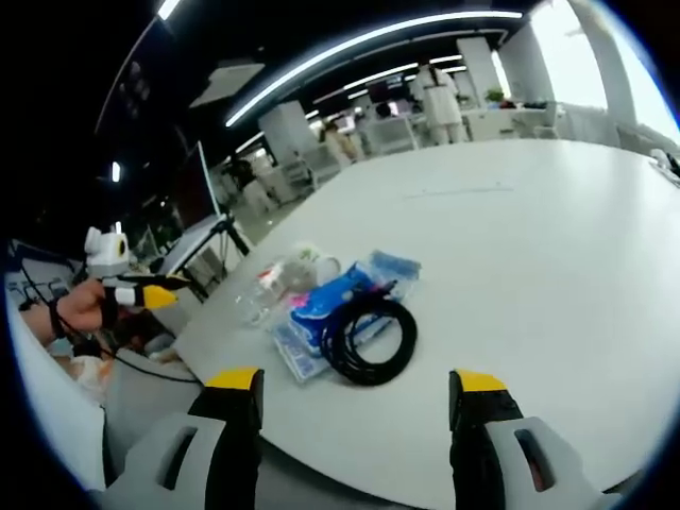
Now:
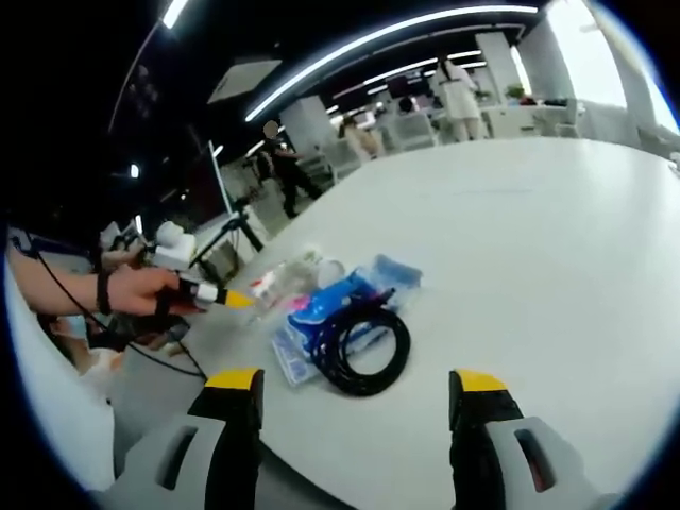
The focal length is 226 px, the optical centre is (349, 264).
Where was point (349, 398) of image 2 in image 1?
[357, 389]
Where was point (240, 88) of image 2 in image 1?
[222, 93]
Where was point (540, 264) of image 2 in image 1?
[528, 253]
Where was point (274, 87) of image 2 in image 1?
[255, 92]
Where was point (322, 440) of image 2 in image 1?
[339, 434]
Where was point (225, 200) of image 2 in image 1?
[213, 201]
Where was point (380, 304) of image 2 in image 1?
[383, 295]
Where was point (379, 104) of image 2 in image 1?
[358, 109]
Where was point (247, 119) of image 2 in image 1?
[227, 124]
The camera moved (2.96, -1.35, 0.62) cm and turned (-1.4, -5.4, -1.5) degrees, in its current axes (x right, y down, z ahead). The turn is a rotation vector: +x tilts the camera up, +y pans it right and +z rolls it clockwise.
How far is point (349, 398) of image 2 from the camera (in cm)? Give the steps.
In image 1: (357, 389)
Lens distortion: too large to triangulate
Depth ≈ 20.4 cm
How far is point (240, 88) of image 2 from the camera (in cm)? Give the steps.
In image 1: (222, 93)
Lens distortion: too large to triangulate
Depth ≈ 222.6 cm
